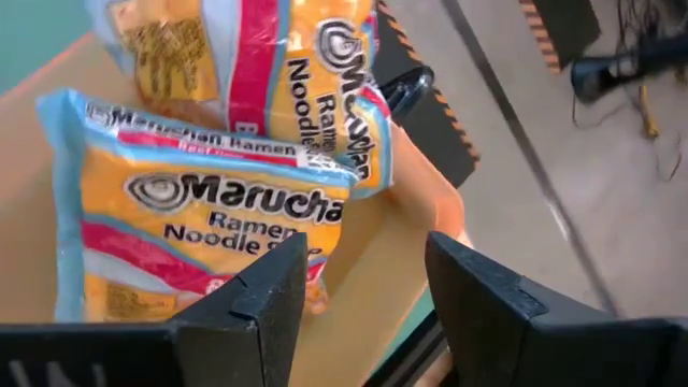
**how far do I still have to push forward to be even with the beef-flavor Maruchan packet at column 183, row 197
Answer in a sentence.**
Moving straight along its axis, the tool tip reaches the level of the beef-flavor Maruchan packet at column 183, row 197 after 3.3 cm.

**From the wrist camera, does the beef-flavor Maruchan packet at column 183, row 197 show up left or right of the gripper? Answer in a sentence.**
Relative to my fingers, the beef-flavor Maruchan packet at column 183, row 197 is on my left.

